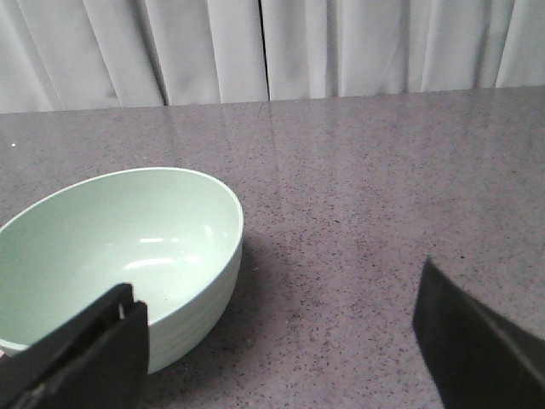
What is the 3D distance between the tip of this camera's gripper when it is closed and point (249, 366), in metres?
0.234

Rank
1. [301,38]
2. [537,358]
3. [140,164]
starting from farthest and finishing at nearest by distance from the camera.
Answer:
[301,38]
[140,164]
[537,358]

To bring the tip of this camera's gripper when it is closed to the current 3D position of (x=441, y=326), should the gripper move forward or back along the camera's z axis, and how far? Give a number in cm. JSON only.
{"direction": "back", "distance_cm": 1.7}

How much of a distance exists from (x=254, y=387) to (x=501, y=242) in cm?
27.6

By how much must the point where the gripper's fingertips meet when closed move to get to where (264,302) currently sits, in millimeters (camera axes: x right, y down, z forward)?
(-8, 65, 261)

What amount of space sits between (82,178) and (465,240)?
0.497m

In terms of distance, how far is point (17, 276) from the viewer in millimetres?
342

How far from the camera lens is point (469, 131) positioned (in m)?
0.606

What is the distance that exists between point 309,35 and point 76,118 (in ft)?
1.487

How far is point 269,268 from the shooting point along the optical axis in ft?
1.352

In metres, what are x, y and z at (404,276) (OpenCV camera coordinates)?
(0.125, 0.075, 0.389)

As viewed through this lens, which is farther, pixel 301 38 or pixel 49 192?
pixel 301 38

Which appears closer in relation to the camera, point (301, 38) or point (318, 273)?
point (318, 273)

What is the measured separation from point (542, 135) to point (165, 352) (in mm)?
564

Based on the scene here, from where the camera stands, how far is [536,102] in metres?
0.663

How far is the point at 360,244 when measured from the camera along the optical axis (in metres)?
0.429

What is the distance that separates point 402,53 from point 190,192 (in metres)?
0.493

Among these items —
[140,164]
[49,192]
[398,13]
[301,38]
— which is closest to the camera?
[49,192]

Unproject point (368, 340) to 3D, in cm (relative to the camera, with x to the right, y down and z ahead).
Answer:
(7.9, 11.6, 33.6)

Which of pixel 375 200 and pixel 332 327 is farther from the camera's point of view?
pixel 375 200

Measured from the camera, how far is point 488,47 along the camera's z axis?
27.22 inches

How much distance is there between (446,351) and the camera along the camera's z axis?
98mm

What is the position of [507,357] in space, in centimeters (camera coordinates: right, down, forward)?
(4.2, 2.9, 7.4)

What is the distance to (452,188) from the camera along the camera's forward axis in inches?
19.50

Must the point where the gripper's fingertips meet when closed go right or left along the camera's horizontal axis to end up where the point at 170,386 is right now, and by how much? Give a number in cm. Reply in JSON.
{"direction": "left", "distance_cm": 7.8}

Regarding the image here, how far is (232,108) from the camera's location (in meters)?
0.760

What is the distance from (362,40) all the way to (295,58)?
11.6 cm
